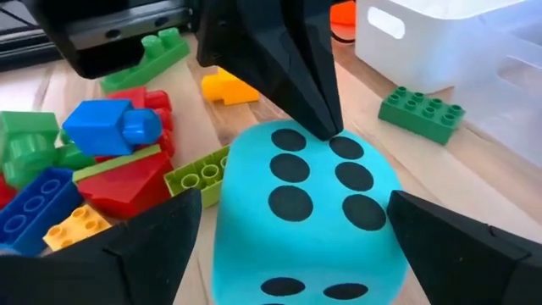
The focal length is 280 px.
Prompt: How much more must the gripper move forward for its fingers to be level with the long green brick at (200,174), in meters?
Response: Approx. 0.101 m

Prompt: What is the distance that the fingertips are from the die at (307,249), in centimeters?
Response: Approx. 2.0 cm

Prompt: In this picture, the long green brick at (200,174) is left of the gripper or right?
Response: Left

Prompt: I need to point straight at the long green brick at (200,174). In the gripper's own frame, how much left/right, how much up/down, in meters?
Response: Left by 0.067 m, down by 0.036 m

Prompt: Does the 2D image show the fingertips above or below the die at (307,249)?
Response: Above

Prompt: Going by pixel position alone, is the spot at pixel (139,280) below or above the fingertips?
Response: Below

